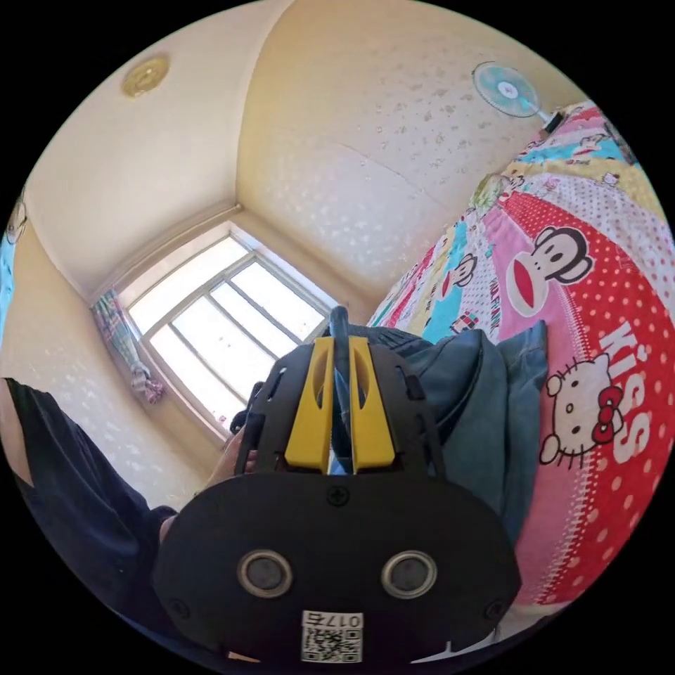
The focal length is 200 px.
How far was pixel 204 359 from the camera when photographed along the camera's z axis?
1.721 metres

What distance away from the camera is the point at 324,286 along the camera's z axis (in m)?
2.261

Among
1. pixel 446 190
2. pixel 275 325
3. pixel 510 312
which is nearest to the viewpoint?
pixel 510 312

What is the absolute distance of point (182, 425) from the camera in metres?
1.292

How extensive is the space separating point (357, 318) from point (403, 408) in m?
2.168

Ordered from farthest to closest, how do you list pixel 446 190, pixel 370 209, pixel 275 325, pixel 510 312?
pixel 275 325, pixel 370 209, pixel 446 190, pixel 510 312

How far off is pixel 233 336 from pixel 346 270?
1.465 m

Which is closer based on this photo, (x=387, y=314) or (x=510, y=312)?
(x=510, y=312)

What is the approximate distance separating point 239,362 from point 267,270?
1.275 metres

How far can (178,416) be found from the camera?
1.305 metres

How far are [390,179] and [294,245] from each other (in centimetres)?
146.9

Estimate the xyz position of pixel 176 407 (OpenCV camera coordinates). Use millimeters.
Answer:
(-1399, 536, 1328)

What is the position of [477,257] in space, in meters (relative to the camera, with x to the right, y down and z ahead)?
(0.440, -0.276, 0.490)

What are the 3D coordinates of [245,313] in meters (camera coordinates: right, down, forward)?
(-1.037, -0.365, 2.068)

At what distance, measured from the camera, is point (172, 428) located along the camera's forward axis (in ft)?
4.074

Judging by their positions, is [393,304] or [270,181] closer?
[393,304]

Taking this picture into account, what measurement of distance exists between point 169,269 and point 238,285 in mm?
1008

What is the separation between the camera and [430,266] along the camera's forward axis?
3.387 feet

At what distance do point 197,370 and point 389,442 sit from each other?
2.137 metres

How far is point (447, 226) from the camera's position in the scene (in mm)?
1244

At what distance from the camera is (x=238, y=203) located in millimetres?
2241

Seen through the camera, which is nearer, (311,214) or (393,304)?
(393,304)

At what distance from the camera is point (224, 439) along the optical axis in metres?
1.393
